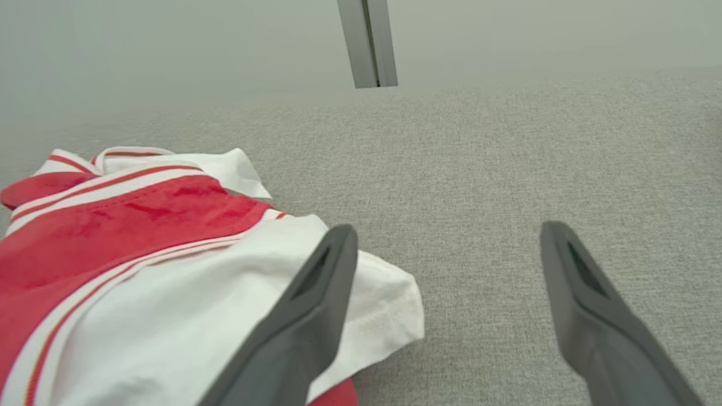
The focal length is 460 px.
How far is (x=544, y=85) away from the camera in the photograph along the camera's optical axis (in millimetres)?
418

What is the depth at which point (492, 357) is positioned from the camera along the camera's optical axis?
0.195m

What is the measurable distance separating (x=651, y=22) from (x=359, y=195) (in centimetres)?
62.8

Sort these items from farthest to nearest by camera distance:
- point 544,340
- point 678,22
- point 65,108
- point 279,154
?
point 65,108
point 678,22
point 279,154
point 544,340

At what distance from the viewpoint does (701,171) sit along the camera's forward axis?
0.263 metres

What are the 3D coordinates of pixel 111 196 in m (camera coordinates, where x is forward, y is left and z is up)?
(0.243, 0.121, 0.003)

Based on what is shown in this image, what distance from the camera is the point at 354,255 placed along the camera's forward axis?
10.5 cm

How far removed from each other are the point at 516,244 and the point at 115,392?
0.614ft

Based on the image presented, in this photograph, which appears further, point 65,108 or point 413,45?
point 65,108

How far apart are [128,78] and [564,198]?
2.826ft

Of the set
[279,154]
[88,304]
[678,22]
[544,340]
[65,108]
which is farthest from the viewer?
[65,108]

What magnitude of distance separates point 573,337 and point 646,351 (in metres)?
0.014

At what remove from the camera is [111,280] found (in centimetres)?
17.2

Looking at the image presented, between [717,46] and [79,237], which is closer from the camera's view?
[79,237]

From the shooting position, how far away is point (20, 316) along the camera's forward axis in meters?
0.166

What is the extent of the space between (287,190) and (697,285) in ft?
0.812

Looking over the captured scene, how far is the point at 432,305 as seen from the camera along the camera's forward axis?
0.730 ft

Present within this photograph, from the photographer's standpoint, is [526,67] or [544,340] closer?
[544,340]

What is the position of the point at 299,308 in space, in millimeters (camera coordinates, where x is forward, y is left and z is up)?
(85, 11, -19)

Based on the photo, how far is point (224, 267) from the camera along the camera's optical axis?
0.165 metres

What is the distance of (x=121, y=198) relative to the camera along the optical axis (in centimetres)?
24.3

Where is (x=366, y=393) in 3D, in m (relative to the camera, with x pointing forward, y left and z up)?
(0.196, -0.003, -0.081)

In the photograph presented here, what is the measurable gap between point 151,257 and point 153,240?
0.046 meters
